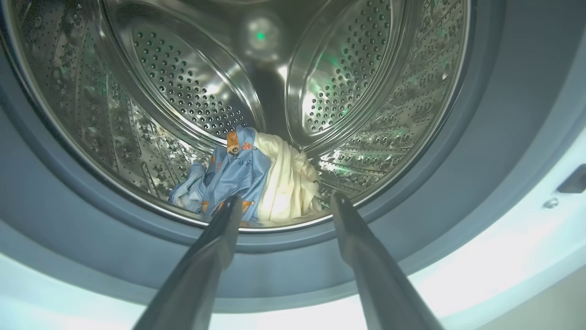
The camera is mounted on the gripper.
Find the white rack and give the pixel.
not found
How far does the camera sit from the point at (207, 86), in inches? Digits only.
14.5
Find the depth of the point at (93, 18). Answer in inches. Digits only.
10.0
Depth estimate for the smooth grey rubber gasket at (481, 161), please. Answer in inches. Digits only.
5.3
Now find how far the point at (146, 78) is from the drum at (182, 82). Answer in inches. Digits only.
2.0
